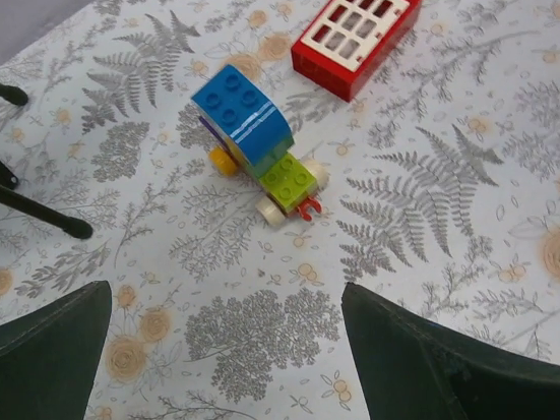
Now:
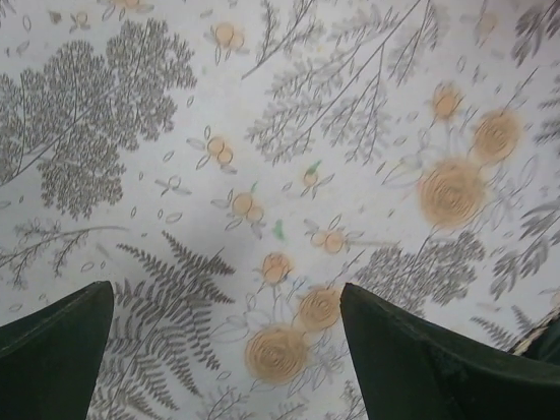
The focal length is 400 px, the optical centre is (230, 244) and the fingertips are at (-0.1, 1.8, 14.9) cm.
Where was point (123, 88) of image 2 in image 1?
[288, 327]
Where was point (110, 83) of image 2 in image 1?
[281, 321]
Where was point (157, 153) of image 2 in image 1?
[297, 376]
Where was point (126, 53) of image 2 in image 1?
[297, 306]
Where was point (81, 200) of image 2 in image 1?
[236, 390]
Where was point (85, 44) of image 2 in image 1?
[274, 293]
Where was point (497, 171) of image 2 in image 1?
out of view
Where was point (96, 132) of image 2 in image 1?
[261, 349]
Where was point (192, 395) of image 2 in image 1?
out of view
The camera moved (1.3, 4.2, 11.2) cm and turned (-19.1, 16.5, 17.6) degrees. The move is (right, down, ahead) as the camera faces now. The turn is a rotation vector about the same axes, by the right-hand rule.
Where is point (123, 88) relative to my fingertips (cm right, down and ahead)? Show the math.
In image 1: (288, 327)
Lens distortion: small
Corrected for the turn = (288, 327) rotated by (19.1, -16.5, -17.6) degrees = (174, 190)
Shift in y = 190 − 88 = 102 px
Pixels from centre = 190 − 244 = -54 px
Depth = (focal length × move down − pixels from centre × move ahead) / shift = (400 × 4.2 − (-54) × 11.2) / 102 = (1680 − (-604.8)) / 102 = 2284.8 / 102 = 22.4 cm
Right of the camera = (x − centre x) × depth / focal length = (123 − 230) × 22.4 / 400 = -6.0 cm
Down from the camera = (y − centre y) × depth / focal length = (88 − 244) × 22.4 / 400 = -8.7 cm
From the fingertips = (right, down, depth) − fingertips = (-6.0, -8.7, 22.4) − (-0.1, 1.8, 14.9) = (-5.9, -10.5, 7.5) cm
Between the fingers? no
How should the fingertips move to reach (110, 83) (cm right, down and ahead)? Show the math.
In image 1: (281, 321)
Lens distortion: small
Corrected for the turn = (281, 321) rotated by (19.1, -16.5, -17.6) degrees = (166, 186)
Shift in y = 186 − 83 = 103 px
Pixels from centre = 186 − 244 = -58 px
Depth = (focal length × move down − pixels from centre × move ahead) / shift = (400 × 4.2 − (-58) × 11.2) / 103 = (1680 − (-649.6)) / 103 = 2329.6 / 103 = 22.6 cm
Right of the camera ≈ -6.9 cm
Down from the camera ≈ -9.2 cm
From the fingertips = (right, down, depth) − fingertips = (-6.9, -9.2, 22.6) − (-0.1, 1.8, 14.9) = (-6.8, -11.0, 7.7) cm
Between the fingers? no
